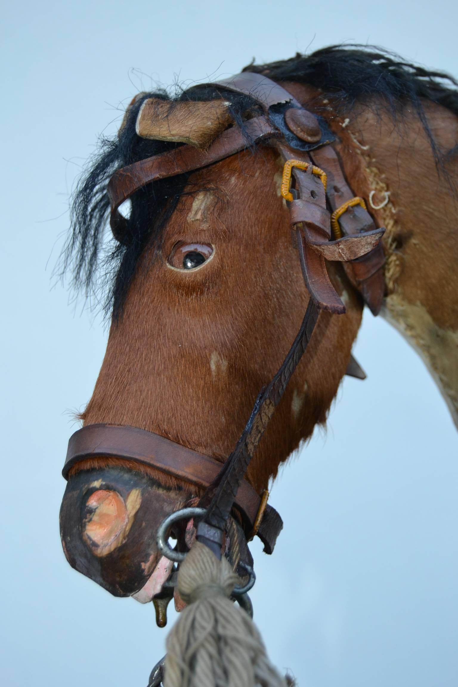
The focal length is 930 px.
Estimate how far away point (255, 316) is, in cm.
54.9
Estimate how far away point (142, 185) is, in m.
0.568
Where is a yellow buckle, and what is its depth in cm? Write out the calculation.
Position in the image: (259, 514)
Edge pixels: (250, 541), (266, 489)
Size in the image = √((266 - 250)² + (541 - 489)²) = 54 px
Actual size ≈ 3.2 cm
Distance = focal length × actual size / size in the image = 930 × 3.2 / 54 = 55.1 cm
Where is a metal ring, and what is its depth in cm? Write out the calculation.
Position in the image: (166, 527)
Edge pixels: (162, 555), (188, 507)
Size in the image = √((188 - 162)² + (555 - 507)²) = 55 px
Actual size ≈ 2.8 cm
Distance = focal length × actual size / size in the image = 930 × 2.8 / 55 = 47.3 cm
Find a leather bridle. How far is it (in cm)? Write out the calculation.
Position in the image: (313, 254)
Edge pixels: (200, 539), (306, 110)
Size in the image = √((306 - 200)² + (539 - 110)²) = 442 px
Actual size ≈ 26.4 cm
Distance = focal length × actual size / size in the image = 930 × 26.4 / 442 = 55.5 cm
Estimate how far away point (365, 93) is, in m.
0.615
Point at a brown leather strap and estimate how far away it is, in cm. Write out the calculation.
Position in the image: (255, 430)
Edge pixels: (201, 539), (316, 306)
Size in the image = √((316 - 201)² + (539 - 306)²) = 260 px
Actual size ≈ 14.5 cm
Distance = focal length × actual size / size in the image = 930 × 14.5 / 260 = 51.9 cm
